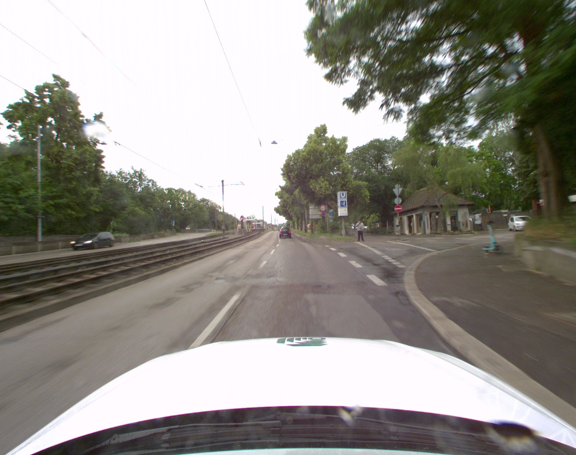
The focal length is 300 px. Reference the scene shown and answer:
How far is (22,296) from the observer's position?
6.12 metres

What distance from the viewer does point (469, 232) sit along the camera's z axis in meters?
28.1

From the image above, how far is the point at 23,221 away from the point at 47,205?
2386mm

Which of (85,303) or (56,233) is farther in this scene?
(56,233)

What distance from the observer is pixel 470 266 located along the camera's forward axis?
347 inches

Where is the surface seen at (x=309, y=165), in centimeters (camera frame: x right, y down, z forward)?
(222, -626, 3042)

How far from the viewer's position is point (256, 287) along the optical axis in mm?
7434

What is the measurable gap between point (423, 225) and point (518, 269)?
27.7 m

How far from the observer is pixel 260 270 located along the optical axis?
991cm

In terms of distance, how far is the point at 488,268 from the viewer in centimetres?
828

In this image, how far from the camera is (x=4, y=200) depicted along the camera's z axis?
23.6 metres

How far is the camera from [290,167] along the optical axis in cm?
3123

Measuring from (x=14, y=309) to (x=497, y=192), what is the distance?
71.9m

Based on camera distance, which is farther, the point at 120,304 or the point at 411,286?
the point at 411,286

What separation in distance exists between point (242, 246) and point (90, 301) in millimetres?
15760

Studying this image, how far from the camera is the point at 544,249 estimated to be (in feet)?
22.5

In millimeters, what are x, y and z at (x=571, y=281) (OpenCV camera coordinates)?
(5716, 1064, 5860)

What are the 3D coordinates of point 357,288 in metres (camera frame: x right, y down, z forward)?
(1.66, 1.41, 7.05)

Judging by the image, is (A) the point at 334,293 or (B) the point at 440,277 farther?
(B) the point at 440,277

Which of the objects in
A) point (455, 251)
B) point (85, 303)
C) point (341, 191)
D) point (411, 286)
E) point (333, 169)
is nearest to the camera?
point (85, 303)

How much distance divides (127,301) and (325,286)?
432cm

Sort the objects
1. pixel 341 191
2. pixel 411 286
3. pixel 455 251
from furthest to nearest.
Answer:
pixel 341 191, pixel 455 251, pixel 411 286

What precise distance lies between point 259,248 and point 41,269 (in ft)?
38.3
